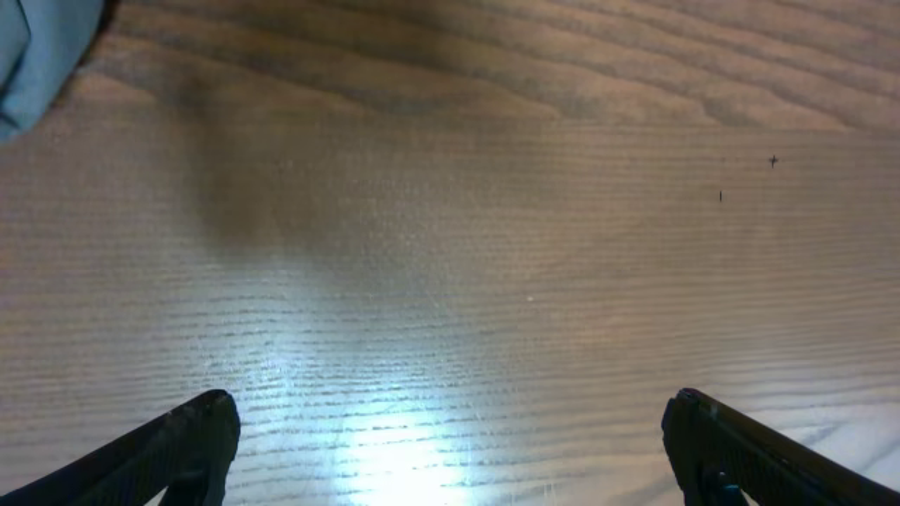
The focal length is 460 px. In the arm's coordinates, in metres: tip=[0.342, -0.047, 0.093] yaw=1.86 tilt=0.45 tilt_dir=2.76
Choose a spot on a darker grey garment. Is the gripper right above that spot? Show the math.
Darker grey garment: at (48, 27)
Going straight down, the gripper lands at: (381, 306)
Gap right in the image ≈ -0.100 m
Gap up in the image ≈ 0.095 m
Image right, in the arm's axes = (cos(yaw), sin(yaw)) = (cos(1.86), sin(1.86)) = (-0.285, 0.958)
Image up, in the arm's axes = (-sin(yaw), cos(yaw)) = (-0.958, -0.285)
Move = gap right × image right + gap up × image up = -0.100 × (-0.285, 0.958) + 0.095 × (-0.958, -0.285) = (-0.063, -0.123) m
New position = tip + move = (0.342, -0.047) + (-0.063, -0.123) = (0.279, -0.170) m
Length of the move = √((-0.063)² + (-0.123)²) = 0.138 m
Lined up (within 0.02 m)? 0.138 ≥ 0.02, so no
